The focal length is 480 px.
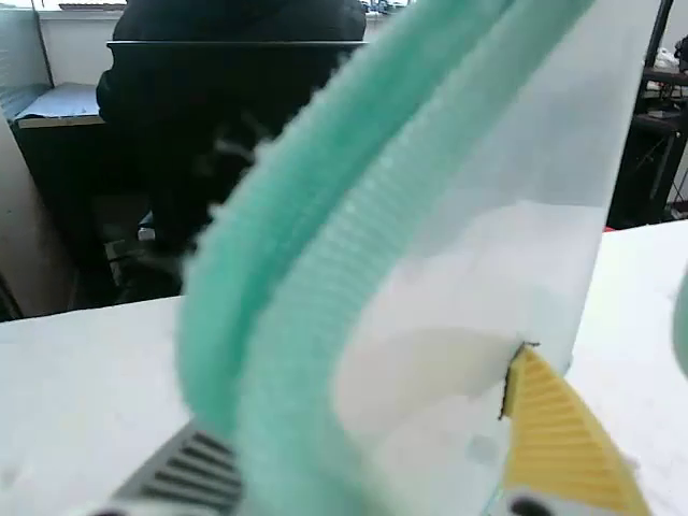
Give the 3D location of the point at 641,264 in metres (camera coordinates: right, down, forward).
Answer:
(0.349, 0.006, 0.575)

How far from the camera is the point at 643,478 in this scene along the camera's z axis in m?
0.324

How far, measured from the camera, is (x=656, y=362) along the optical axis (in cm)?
42.5

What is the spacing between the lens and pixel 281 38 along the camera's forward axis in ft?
2.368

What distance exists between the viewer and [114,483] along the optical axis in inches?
12.72

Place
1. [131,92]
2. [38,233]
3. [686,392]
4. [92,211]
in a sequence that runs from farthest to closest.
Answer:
[92,211]
[38,233]
[131,92]
[686,392]

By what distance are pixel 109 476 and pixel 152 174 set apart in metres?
0.516

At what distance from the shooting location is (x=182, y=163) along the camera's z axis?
2.425 ft

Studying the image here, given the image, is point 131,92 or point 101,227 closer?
point 131,92

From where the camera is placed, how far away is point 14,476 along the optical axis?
32.4 centimetres

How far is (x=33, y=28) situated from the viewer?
1.457 metres

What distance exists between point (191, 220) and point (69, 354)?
0.381 m

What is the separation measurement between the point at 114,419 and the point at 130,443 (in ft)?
0.102

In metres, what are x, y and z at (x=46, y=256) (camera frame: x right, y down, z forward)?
(-0.702, -0.008, 1.146)

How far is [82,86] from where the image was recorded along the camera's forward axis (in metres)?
1.521

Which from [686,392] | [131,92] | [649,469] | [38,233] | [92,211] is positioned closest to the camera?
[649,469]

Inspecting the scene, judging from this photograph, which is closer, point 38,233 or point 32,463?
point 32,463

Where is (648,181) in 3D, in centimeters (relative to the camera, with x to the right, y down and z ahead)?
(104.7, -27.1, 167.9)

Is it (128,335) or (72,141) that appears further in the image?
(72,141)

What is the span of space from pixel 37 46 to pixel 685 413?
177.3cm

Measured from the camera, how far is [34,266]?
1.061 meters

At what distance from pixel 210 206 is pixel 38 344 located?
0.381 meters

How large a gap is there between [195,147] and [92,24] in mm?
1104
